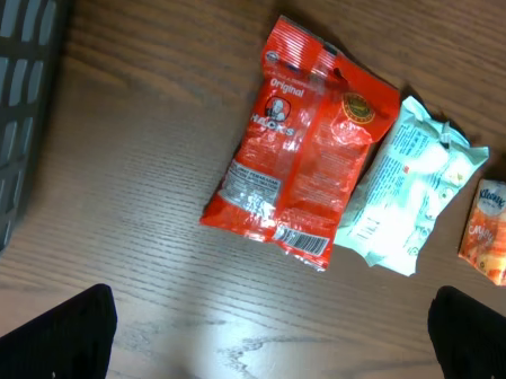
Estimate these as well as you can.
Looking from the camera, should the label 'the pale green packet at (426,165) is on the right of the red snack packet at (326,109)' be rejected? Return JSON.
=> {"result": "no"}
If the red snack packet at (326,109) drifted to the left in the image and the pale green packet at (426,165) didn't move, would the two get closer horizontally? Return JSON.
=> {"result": "no"}
